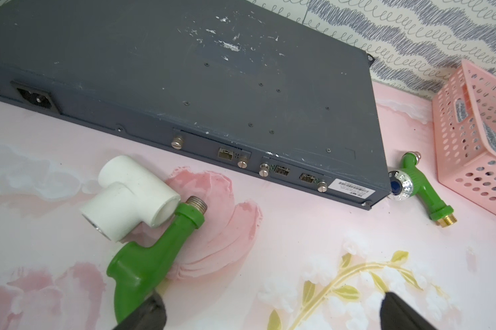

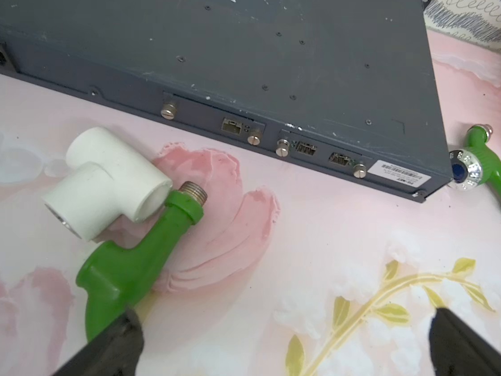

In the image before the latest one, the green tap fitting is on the left.
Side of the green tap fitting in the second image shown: left.
